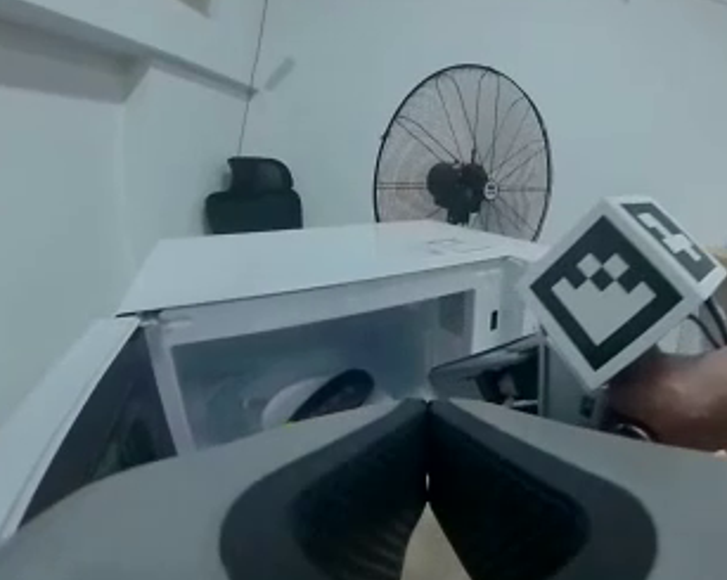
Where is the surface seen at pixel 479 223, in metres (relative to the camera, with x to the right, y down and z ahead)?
(0.392, -0.221, 1.155)

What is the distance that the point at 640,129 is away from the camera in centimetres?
131.5

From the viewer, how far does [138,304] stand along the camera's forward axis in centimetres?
24.5

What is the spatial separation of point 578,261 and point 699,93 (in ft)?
7.041

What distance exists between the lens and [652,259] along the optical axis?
0.120 metres

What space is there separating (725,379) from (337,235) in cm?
45.1

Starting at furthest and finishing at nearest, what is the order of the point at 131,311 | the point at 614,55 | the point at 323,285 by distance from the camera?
1. the point at 614,55
2. the point at 323,285
3. the point at 131,311

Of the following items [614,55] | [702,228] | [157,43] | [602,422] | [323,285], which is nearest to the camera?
[602,422]

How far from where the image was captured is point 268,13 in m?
1.460

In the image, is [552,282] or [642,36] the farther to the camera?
[642,36]

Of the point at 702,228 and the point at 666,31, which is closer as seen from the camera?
the point at 666,31

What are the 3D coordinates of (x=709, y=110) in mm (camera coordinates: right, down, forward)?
(1790, -886, 1186)

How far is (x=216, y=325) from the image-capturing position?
26.2 cm

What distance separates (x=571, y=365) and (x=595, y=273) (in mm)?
44

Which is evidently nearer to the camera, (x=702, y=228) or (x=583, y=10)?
(x=583, y=10)

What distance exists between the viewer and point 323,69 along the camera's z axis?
152.8cm

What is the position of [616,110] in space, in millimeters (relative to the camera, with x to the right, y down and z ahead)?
(1212, -845, 1313)

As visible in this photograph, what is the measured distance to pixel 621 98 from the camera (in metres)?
1.288

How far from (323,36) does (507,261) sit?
1.665 m

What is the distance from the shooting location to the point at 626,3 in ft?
3.657

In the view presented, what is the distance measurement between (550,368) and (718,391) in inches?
3.49

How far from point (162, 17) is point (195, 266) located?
3.586 feet

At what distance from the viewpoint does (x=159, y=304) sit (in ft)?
0.804
